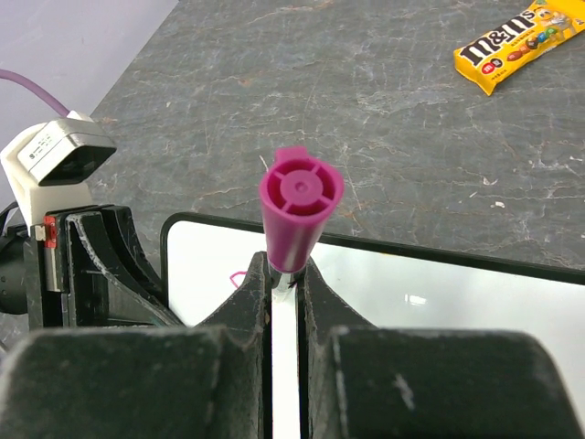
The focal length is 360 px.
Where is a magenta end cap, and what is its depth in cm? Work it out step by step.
Location: (302, 187)
Opposite edges: (260, 192), (323, 226)
Size in the image = √((323 − 260)² + (226 − 192)²) = 72 px
Physical size ≈ 1.3 cm
Distance from the camera = focal length × physical size / size in the image = 360 × 1.3 / 72 = 6.5 cm
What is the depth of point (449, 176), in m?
0.34
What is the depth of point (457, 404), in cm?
3.0
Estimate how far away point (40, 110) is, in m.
0.57
